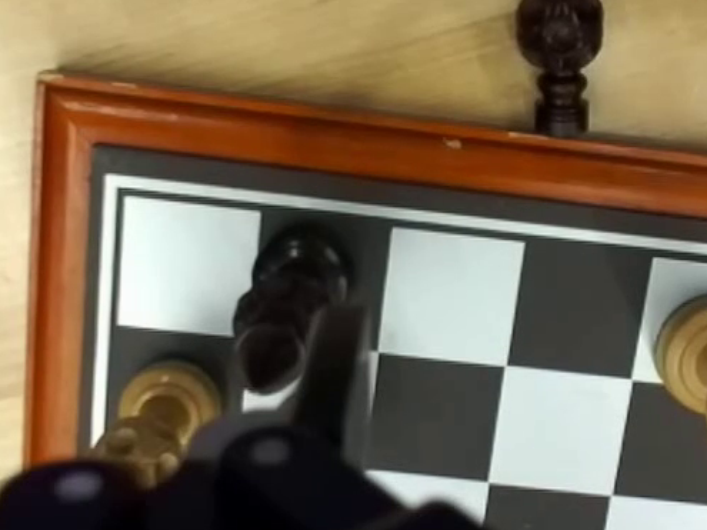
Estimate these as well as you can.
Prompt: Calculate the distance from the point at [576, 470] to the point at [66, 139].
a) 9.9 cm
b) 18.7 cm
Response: b

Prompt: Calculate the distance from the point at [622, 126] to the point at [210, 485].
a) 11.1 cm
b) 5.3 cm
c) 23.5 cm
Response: c

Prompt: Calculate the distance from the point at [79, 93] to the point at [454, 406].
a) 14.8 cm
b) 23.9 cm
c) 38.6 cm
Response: a

